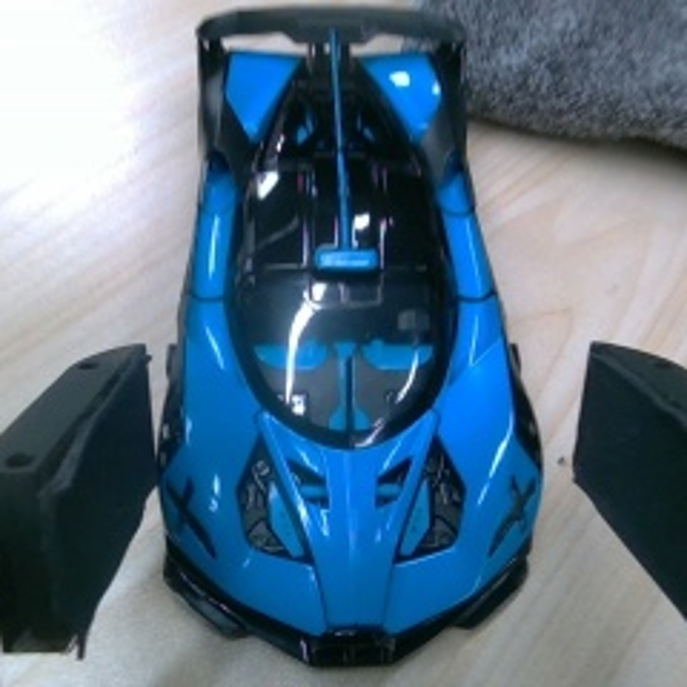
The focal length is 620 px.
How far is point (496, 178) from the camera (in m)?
0.18
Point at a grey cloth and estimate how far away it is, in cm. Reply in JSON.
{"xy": [671, 72], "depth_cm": 16.9}
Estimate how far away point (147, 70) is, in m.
0.20
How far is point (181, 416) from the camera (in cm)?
10.7
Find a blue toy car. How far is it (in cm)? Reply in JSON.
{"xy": [350, 468], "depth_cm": 10.5}
